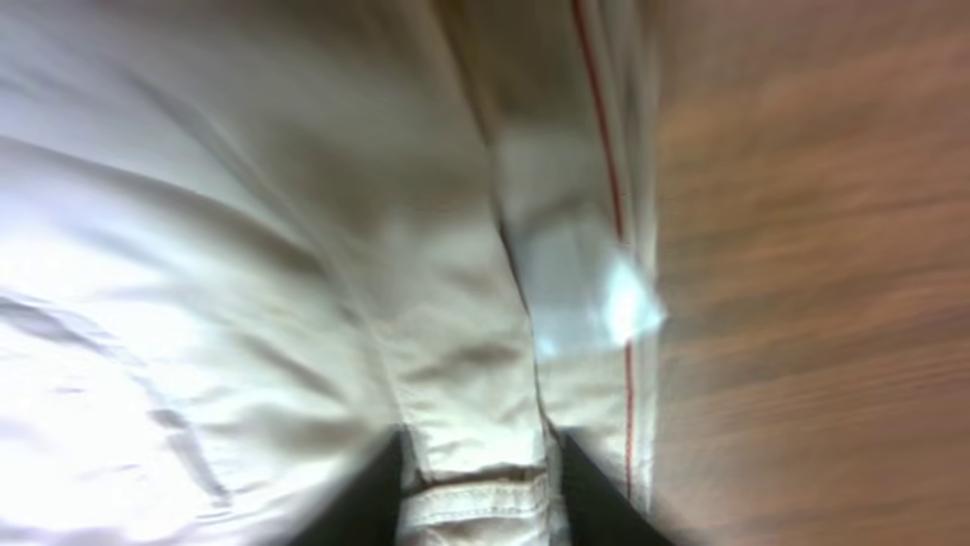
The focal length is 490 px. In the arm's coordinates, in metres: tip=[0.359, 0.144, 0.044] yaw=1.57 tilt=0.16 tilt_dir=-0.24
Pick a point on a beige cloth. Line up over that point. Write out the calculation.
Beige cloth: pixel (275, 153)
Going straight down, the gripper lands at: (488, 299)
Offset right in the picture ≈ -0.051 m
Offset up in the picture ≈ 0.040 m
Picture right, in the arm's axes = (cos(yaw), sin(yaw)) = (cos(1.57), sin(1.57)) = (0.001, 1.000)
Picture up, in the arm's axes = (-sin(yaw), cos(yaw)) = (-1.000, 0.001)
Move = offset right × picture right + offset up × picture up = -0.051 × (0.001, 1.000) + 0.040 × (-1.000, 0.001) = (-0.040, -0.051) m
Goal = tip + move = (0.359, 0.144) + (-0.040, -0.051) = (0.319, 0.093) m
Distance to move = √((-0.040)² + (-0.051)²) = 0.065 m
Lined up already (within 0.02 m)? 0.065 ≥ 0.02, so no
